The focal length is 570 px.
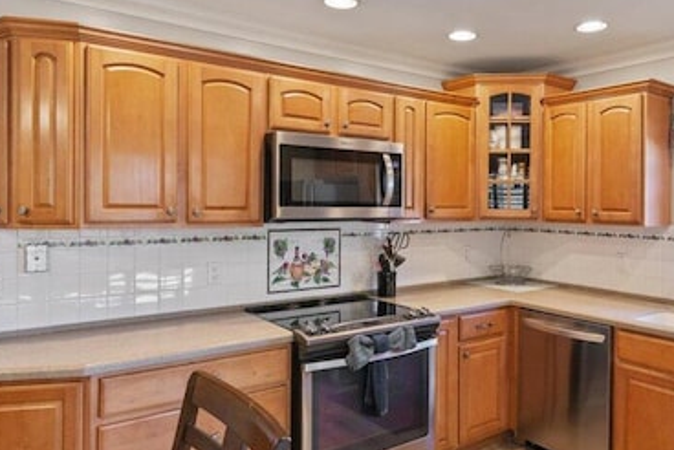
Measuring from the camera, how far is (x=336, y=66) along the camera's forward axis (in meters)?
3.54

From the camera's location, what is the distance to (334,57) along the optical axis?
3.51m

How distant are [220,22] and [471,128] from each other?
1655 mm

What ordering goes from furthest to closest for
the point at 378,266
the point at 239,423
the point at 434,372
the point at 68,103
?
the point at 378,266
the point at 434,372
the point at 68,103
the point at 239,423

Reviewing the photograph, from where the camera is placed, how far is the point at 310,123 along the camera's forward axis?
9.92 ft

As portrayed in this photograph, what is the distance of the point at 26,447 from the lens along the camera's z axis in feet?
7.16

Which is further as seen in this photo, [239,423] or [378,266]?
[378,266]

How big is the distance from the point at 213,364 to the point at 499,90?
8.15ft

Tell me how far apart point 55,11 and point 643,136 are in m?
3.04

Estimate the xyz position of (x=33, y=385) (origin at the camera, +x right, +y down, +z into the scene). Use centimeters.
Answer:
(-106, 57, 218)

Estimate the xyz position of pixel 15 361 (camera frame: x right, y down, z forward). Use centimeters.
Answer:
(-116, 50, 226)

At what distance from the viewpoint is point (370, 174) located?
3.14 meters

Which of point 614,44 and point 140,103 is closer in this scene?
point 140,103

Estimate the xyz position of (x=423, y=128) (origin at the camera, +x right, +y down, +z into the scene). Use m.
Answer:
(0.55, -0.60, 3.49)

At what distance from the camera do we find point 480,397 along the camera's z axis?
327 centimetres

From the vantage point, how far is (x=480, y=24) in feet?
9.87

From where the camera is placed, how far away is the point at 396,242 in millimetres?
3747

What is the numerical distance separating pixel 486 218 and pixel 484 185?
8.7 inches

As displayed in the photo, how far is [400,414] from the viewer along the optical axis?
2.88 meters

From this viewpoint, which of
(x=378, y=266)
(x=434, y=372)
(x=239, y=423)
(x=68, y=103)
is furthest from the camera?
(x=378, y=266)

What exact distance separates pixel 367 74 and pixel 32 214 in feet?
6.80

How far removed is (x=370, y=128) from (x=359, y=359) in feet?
4.33
